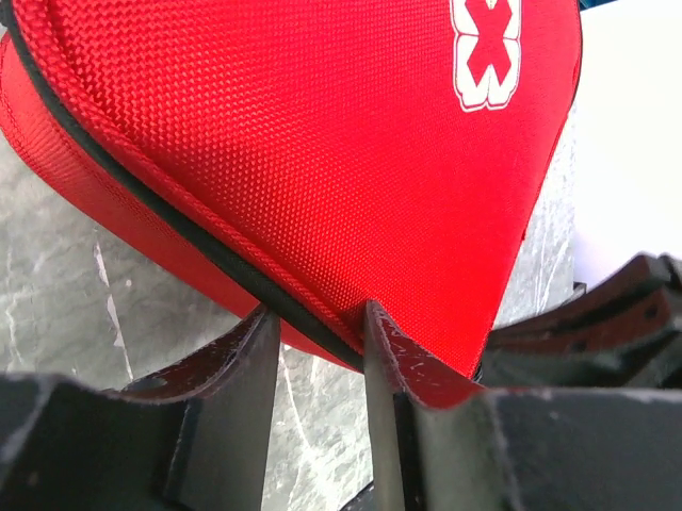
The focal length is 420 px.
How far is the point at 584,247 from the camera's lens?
2.039 ft

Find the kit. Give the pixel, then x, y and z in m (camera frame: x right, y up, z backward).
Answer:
[321,150], at (-0.005, 0.031, -0.120)

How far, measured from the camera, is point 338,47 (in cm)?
11.9

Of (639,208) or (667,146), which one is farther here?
(639,208)

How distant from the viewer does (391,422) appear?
68 millimetres

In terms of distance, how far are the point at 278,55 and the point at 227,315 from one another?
0.14 metres

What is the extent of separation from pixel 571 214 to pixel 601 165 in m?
0.08

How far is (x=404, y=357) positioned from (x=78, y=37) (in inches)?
3.71

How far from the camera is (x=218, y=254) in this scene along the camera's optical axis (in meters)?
0.11

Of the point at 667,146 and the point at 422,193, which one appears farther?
the point at 667,146

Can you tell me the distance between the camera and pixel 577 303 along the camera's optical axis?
21.1cm

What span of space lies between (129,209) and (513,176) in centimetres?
16.4

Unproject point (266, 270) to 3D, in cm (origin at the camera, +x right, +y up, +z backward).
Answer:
(-2.0, -0.3, -11.5)

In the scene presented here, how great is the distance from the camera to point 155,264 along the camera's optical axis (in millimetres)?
183

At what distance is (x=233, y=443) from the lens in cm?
8.3

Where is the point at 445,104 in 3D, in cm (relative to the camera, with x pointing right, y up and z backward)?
(3.9, 5.6, -15.2)

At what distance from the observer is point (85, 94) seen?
0.278 feet

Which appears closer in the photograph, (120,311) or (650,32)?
(120,311)
